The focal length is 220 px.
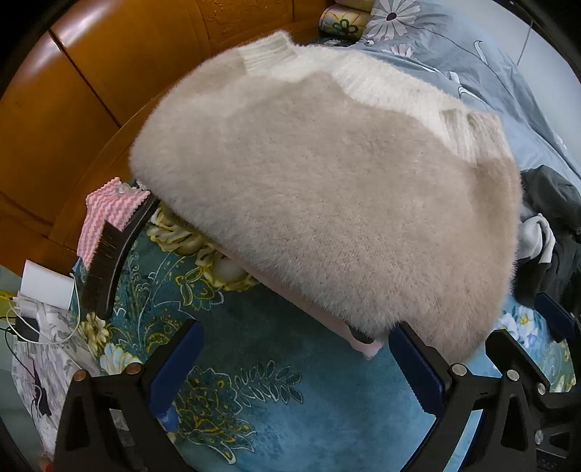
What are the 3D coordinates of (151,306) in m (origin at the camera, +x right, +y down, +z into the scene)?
(-0.227, 0.085, 0.302)

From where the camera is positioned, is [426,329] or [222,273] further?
[222,273]

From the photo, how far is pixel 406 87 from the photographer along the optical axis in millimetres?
128

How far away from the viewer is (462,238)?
9.8 cm

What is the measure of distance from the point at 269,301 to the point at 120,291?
0.287 meters

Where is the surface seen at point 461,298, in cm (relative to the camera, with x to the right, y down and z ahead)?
(8.7, 2.3, 9.0)

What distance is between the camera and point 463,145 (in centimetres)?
11.4

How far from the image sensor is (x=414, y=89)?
127 mm

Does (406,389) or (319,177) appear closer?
(319,177)

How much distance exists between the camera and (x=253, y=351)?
0.270 m

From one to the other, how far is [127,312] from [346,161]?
400mm

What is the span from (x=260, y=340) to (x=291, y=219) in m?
0.217

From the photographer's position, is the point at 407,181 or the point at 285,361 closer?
the point at 407,181

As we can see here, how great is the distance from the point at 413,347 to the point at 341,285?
4.7 centimetres

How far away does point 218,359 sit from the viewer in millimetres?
269

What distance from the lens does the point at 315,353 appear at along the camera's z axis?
0.264 m

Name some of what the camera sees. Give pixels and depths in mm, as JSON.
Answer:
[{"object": "dark brush", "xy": [113, 254], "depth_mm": 325}, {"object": "teal floral blanket", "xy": [254, 399], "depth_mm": 248}, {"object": "beige sweater", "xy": [327, 189], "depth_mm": 108}, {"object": "pink-and-white zigzag cloth", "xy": [105, 214], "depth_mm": 332}]

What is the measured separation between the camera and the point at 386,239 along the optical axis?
0.327 ft
